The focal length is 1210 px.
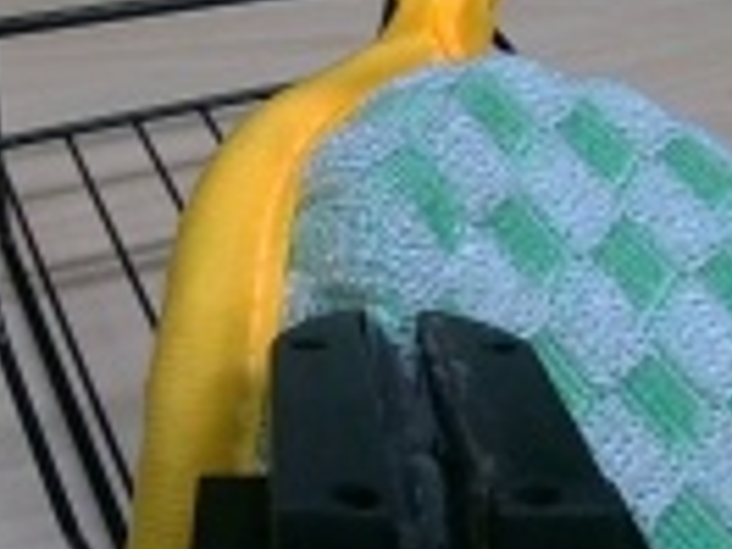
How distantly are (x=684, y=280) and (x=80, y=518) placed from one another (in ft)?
0.510

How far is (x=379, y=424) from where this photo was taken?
0.091 m

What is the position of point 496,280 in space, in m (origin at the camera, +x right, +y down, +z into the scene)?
(0.015, 0.001, 0.140)

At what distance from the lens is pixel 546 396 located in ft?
0.317

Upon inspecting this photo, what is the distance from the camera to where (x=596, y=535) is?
0.261ft

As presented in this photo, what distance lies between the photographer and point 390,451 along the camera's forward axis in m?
0.090

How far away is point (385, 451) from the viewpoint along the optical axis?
87 millimetres

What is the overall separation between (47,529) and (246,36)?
0.189 meters

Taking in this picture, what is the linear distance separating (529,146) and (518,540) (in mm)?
86

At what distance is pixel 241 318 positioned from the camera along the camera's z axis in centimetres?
13.1

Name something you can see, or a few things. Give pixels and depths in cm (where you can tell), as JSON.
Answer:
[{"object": "wire rack", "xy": [41, 285]}, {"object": "pot holder", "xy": [662, 329], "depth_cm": 14.3}]

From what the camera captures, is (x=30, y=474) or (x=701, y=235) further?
(x=30, y=474)

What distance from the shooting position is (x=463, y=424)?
0.092m

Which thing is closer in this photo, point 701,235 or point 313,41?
point 701,235

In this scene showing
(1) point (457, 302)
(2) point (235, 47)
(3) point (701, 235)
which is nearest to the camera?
(1) point (457, 302)

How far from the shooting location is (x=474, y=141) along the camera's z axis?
0.155 meters

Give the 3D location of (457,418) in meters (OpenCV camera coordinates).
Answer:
(0.007, 0.011, 0.093)
